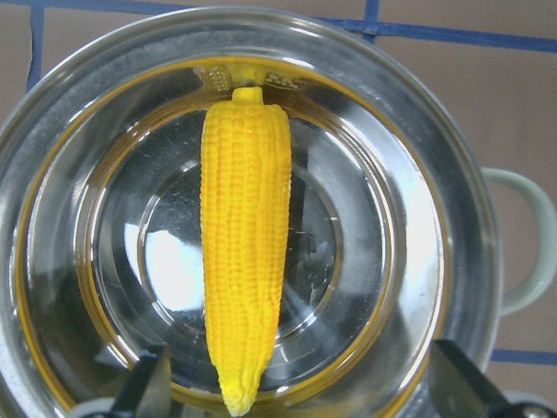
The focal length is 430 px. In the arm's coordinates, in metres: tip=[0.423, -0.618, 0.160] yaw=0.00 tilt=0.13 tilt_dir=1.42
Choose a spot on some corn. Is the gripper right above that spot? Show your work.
Corn: pixel (246, 254)
Where the gripper would land: (284, 304)
Offset right in the image ~ -0.020 m
Offset up in the image ~ 0.030 m
Image right, in the arm's axes = (cos(yaw), sin(yaw)) = (cos(0.00), sin(0.00)) = (1.000, 0.000)
Image up, in the arm's axes = (-sin(yaw), cos(yaw)) = (0.000, 1.000)
Move = offset right * image right + offset up * image up = -0.020 * (1.000, 0.000) + 0.030 * (0.000, 1.000) = (-0.020, 0.030) m
Goal = tip + move = (0.423, -0.618) + (-0.020, 0.030) = (0.403, -0.588) m
Distance to move = sqrt((-0.020)**2 + 0.030**2) = 0.036 m
Lined up (within 0.02 m)? 0.036 >= 0.02, so no
